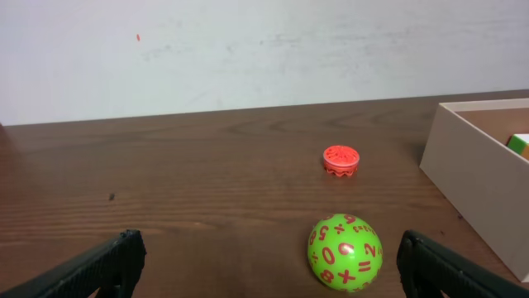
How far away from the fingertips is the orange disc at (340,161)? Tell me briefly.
My estimate: 12.1 in.
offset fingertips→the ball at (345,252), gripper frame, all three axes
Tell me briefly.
About 2.5 in right, 3.7 in down and 3.3 in forward.
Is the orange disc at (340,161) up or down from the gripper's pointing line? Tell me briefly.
The gripper should go down.
